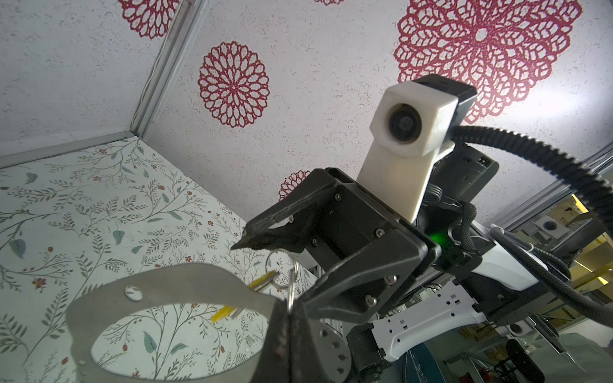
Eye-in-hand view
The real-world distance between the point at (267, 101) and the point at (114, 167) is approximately 41.1 cm.
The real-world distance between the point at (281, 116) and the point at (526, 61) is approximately 61.1 cm.
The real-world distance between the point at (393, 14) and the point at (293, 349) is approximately 67.4 cm.
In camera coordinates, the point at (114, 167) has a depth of 50.5 cm.
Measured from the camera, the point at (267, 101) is 62.2 cm away.
